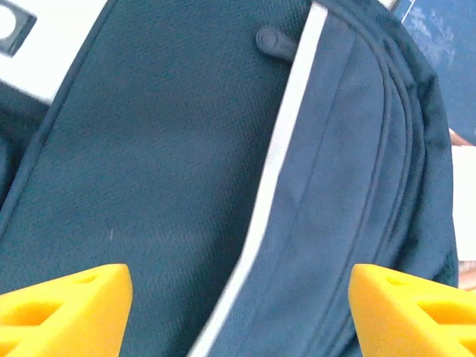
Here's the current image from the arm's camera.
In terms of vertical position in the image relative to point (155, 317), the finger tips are further up.
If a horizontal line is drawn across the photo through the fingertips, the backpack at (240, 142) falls above it.
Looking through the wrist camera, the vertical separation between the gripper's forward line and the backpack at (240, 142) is 11 mm up.
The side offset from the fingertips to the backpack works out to 2 mm to the right.
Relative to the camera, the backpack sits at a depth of 158 mm.
